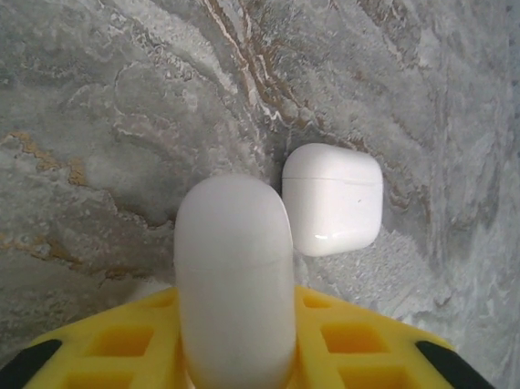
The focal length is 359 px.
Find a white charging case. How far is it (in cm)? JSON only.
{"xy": [235, 266], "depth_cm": 5.6}
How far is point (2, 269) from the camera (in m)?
0.079
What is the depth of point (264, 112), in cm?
14.0
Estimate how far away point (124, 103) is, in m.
0.100
